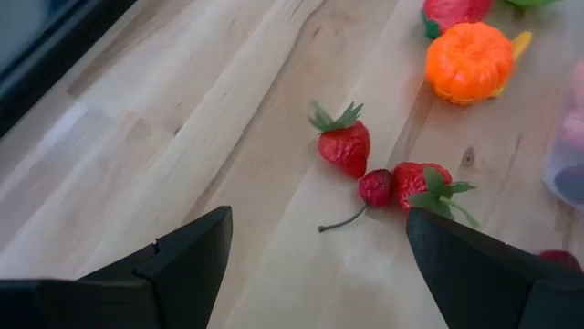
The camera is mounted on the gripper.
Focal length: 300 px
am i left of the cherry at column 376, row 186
yes
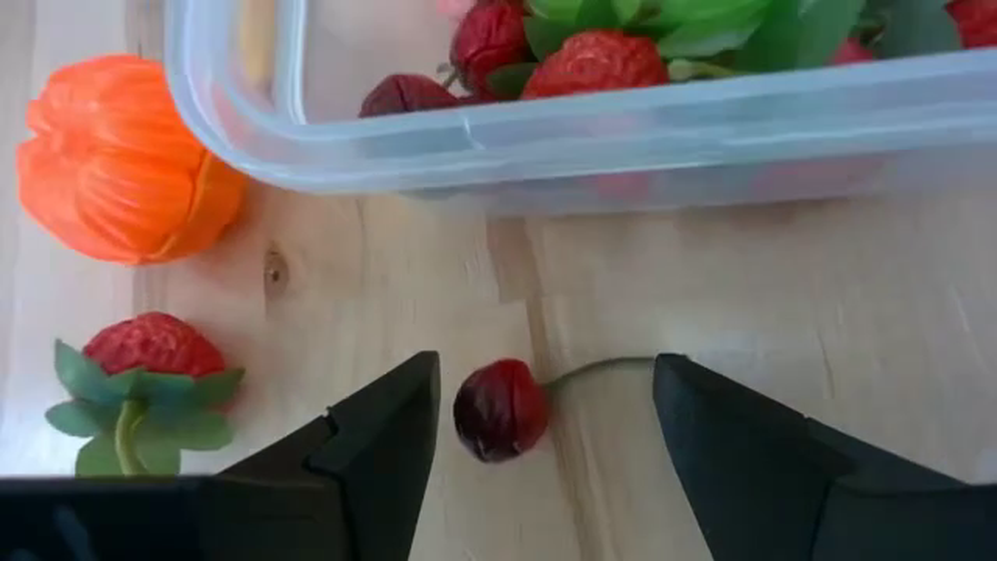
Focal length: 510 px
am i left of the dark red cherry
no
